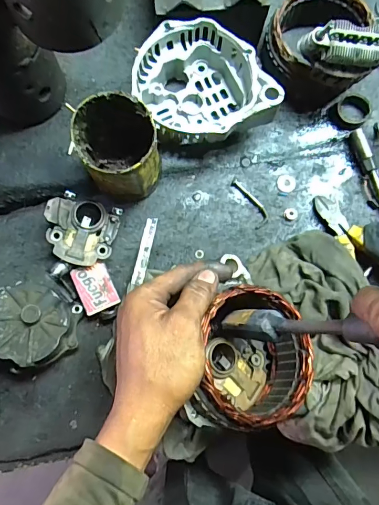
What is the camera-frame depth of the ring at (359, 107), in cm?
46.0
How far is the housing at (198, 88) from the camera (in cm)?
43.1
